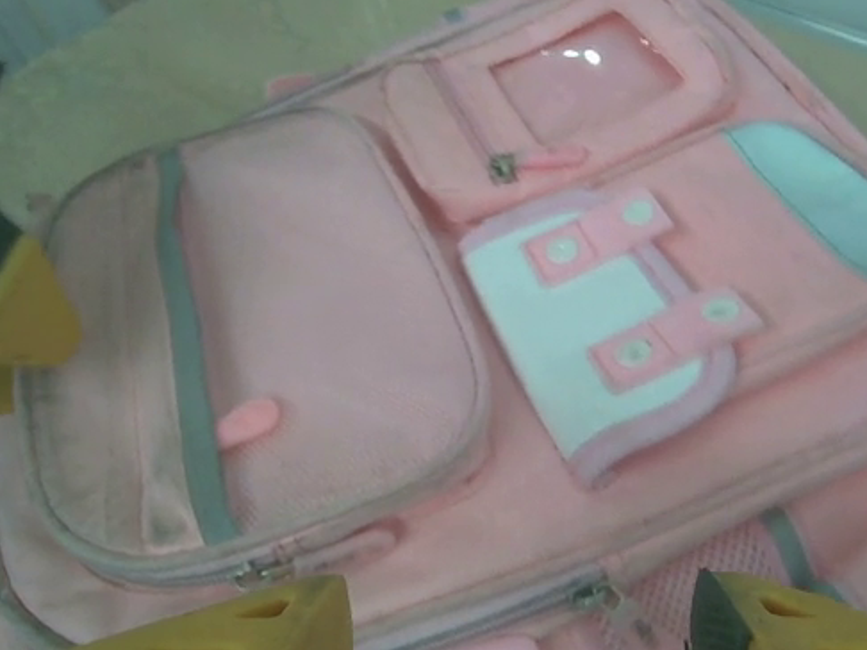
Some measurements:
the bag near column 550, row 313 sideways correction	right by 8mm
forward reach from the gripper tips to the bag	174mm
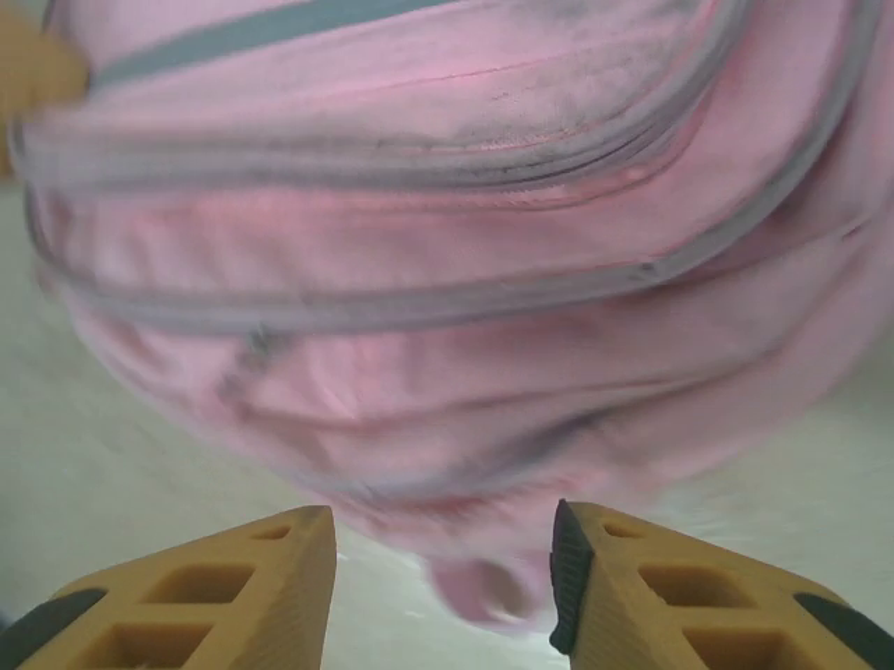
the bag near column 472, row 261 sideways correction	right by 6mm
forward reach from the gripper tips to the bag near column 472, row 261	71mm
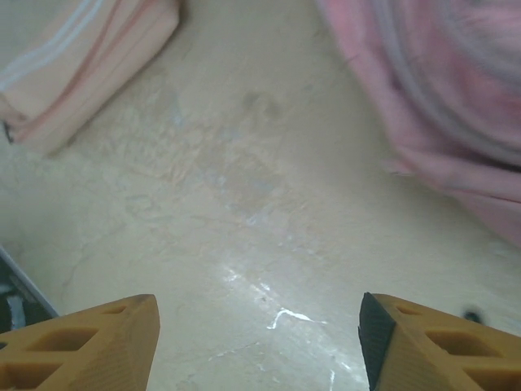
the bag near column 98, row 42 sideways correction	left by 135mm
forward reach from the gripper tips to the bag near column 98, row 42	220mm
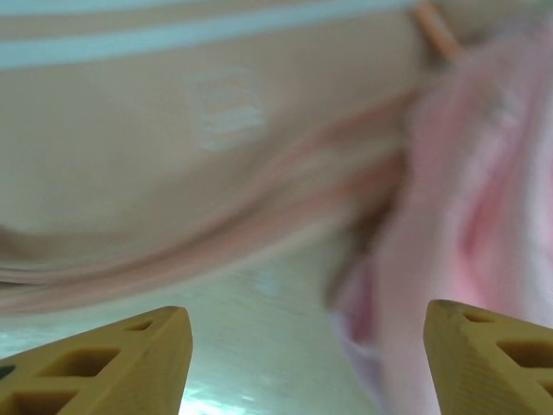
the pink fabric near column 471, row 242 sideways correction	right by 63mm
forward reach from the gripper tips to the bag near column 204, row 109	71mm
